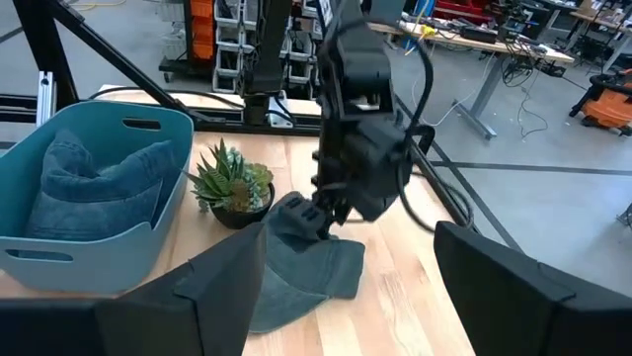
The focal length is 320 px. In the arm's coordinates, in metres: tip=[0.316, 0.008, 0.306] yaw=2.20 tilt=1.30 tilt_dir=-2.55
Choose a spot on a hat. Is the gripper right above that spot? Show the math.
Hat: at (295, 267)
Going straight down, the gripper lands: below the picture
Error right in the picture ≈ -0.002 m
Error up in the picture ≈ 0.188 m
Picture right, in the arm's axes = (cos(yaw), sin(yaw)) = (cos(2.20), sin(2.20)) = (-0.589, 0.808)
Picture up, in the arm's axes = (-sin(yaw), cos(yaw)) = (-0.808, -0.589)
Move = error right × picture right + error up × picture up = -0.002 × (-0.589, 0.808) + 0.188 × (-0.808, -0.589) = (-0.151, -0.112) m
Target = tip + move = (0.316, 0.008) + (-0.151, -0.112) = (0.165, -0.104) m
Distance to move = √((-0.151)² + (-0.112)²) = 0.188 m
Lined up (within 0.02 m)? 0.188 ≥ 0.02, so no
